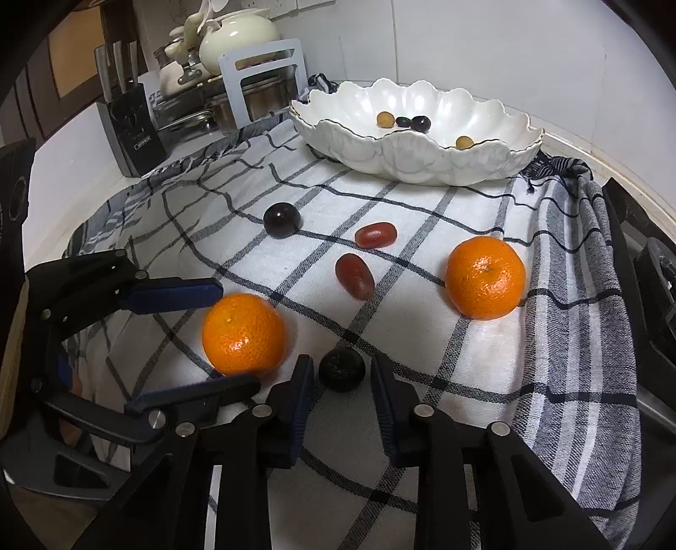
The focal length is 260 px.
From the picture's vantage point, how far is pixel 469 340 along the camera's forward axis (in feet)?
0.426

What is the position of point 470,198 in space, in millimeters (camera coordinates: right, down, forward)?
(118, -85, 207)

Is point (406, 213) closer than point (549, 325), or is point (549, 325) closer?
point (549, 325)

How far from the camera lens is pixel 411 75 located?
0.312 meters

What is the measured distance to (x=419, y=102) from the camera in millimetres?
305

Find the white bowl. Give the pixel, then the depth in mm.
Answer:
(423, 163), 169 mm

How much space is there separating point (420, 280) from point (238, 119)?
39.3cm

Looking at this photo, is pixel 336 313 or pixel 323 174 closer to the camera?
pixel 336 313

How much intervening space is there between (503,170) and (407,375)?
0.182 meters

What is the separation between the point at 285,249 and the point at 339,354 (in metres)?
0.098

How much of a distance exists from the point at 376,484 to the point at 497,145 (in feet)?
0.699

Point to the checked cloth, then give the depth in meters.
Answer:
(423, 211), 0.200 meters

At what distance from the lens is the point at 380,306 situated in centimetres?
15.1

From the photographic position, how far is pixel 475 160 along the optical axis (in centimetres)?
15.4

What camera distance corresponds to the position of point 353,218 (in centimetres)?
20.1

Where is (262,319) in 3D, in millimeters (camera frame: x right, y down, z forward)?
(-37, 13, 117)

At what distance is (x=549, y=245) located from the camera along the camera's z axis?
0.474ft

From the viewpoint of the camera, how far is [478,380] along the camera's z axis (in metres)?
0.117

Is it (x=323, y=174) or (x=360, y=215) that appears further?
(x=323, y=174)
